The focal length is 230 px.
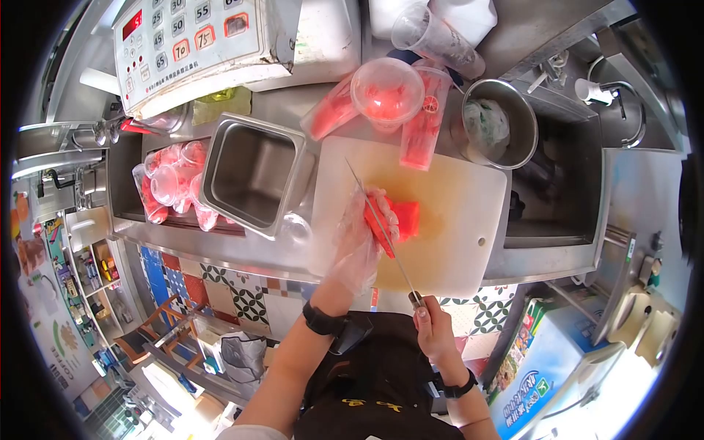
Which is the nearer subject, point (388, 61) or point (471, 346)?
point (388, 61)

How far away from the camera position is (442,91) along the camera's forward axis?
321 mm

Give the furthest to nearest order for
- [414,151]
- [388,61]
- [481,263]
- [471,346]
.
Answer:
[471,346], [481,263], [414,151], [388,61]

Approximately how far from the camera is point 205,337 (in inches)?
55.80

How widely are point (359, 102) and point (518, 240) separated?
46.6cm

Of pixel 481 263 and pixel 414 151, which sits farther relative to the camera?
pixel 481 263

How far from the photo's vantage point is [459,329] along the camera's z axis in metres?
1.395

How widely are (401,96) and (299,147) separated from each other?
14.9cm

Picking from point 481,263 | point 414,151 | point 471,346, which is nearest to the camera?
point 414,151

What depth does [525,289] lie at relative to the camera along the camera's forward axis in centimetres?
125.1

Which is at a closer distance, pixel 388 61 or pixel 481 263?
pixel 388 61

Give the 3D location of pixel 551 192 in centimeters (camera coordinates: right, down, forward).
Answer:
(67.0, -6.4, 54.9)

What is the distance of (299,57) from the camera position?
0.274 m

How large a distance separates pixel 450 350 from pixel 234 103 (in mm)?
657

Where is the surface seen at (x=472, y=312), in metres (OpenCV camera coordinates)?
(0.861, 0.739, 1.363)

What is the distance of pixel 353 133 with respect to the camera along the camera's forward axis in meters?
0.470

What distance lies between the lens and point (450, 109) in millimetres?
382

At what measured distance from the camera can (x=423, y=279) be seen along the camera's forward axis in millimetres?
435

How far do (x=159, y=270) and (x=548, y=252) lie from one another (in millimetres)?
3185

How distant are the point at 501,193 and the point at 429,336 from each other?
0.317 metres

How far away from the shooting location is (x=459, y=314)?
4.527ft

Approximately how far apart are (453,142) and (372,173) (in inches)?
7.12

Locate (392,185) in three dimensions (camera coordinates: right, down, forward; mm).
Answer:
(68, -48, 406)
